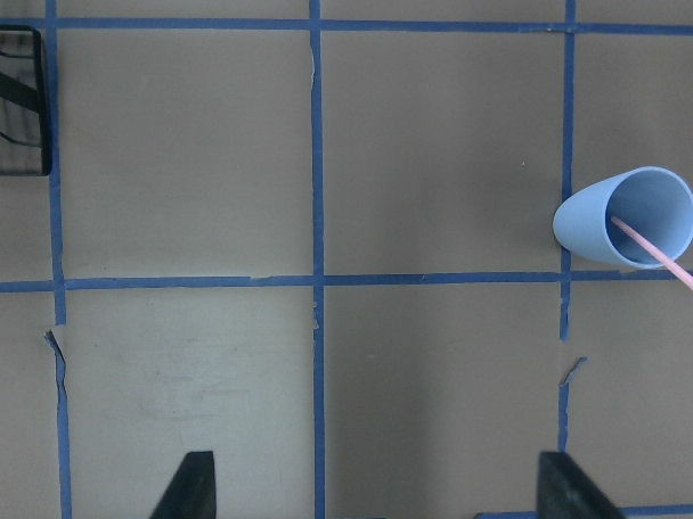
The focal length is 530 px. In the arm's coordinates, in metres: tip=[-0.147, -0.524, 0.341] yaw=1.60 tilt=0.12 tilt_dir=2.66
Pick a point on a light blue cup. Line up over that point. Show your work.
Light blue cup: pixel (651, 198)
Spot straight below the gripper: (325, 333)
Error right in the picture ~ 0.278 m
Error up in the picture ~ 0.116 m
Picture right, in the arm's axes = (cos(yaw), sin(yaw)) = (cos(1.60), sin(1.60)) = (-0.029, 1.000)
Picture up, in the arm's axes = (-sin(yaw), cos(yaw)) = (-1.000, -0.029)
Move = error right * picture right + error up * picture up = 0.278 * (-0.029, 1.000) + 0.116 * (-1.000, -0.029) = (-0.124, 0.275) m
Target = tip + move = (-0.147, -0.524) + (-0.124, 0.275) = (-0.271, -0.249) m
Distance to move = sqrt((-0.124)**2 + 0.275**2) = 0.302 m
Lined up before moving (within 0.02 m)? 0.302 >= 0.02, so no
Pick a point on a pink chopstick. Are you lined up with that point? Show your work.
Pink chopstick: pixel (653, 250)
Spot straight below the gripper: (325, 333)
Error right in the picture ~ 0.255 m
Error up in the picture ~ 0.071 m
Picture right, in the arm's axes = (cos(yaw), sin(yaw)) = (cos(1.60), sin(1.60)) = (-0.029, 1.000)
Picture up, in the arm's axes = (-sin(yaw), cos(yaw)) = (-1.000, -0.029)
Move = error right * picture right + error up * picture up = 0.255 * (-0.029, 1.000) + 0.071 * (-1.000, -0.029) = (-0.078, 0.253) m
Target = tip + move = (-0.147, -0.524) + (-0.078, 0.253) = (-0.225, -0.271) m
Distance to move = sqrt((-0.078)**2 + 0.253**2) = 0.265 m
Lined up (within 0.02 m)? 0.265 >= 0.02, so no
